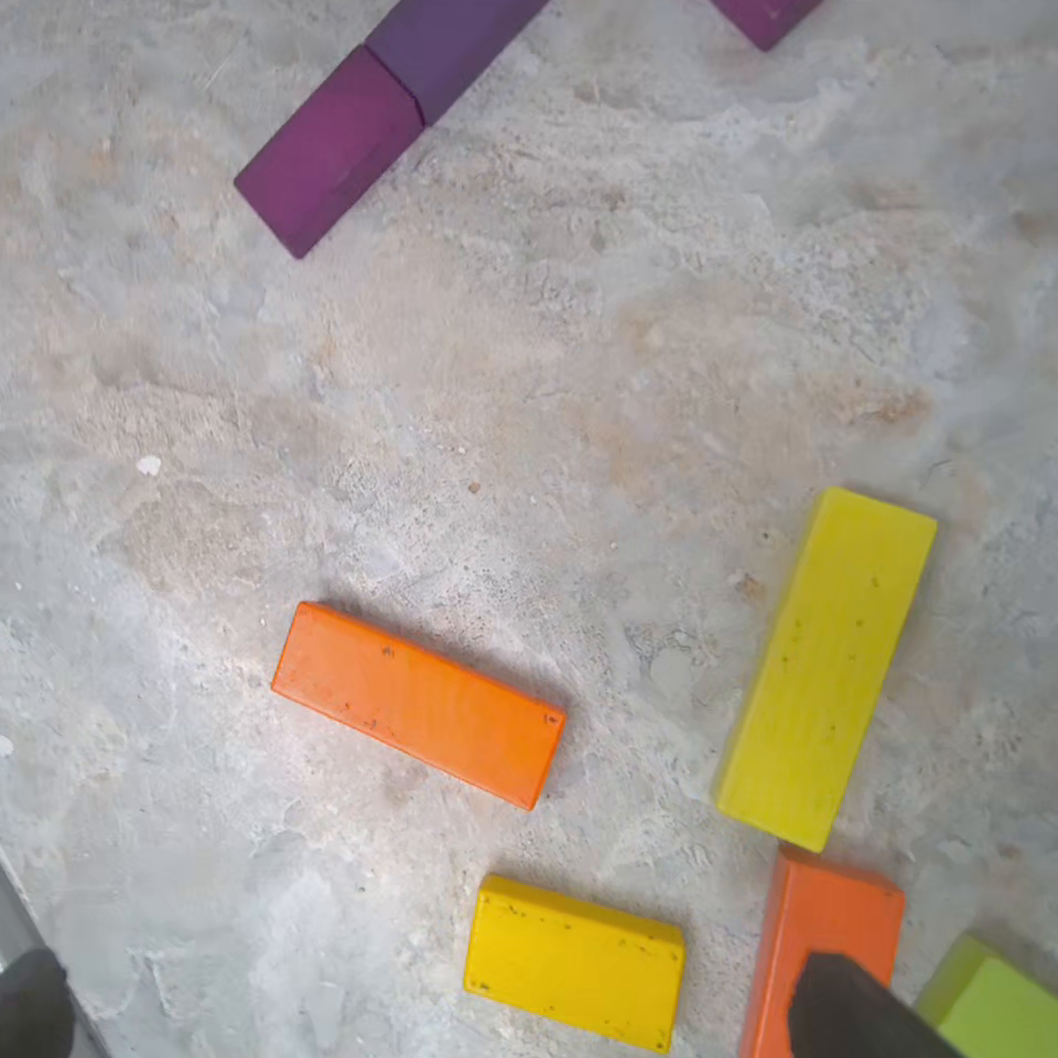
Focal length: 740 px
How wide is the orange block near 389,689 from the gripper's point of view? Measure in centimeters. Round it. Return JSON.
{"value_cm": 3}
How long is the orange block near 389,689 in reality? Measure in centimeters. Round it. Return JSON.
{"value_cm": 9}
Estimate depth: the orange block near 389,689. Measure in centimeters. Round it. Return JSON.
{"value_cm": 23}
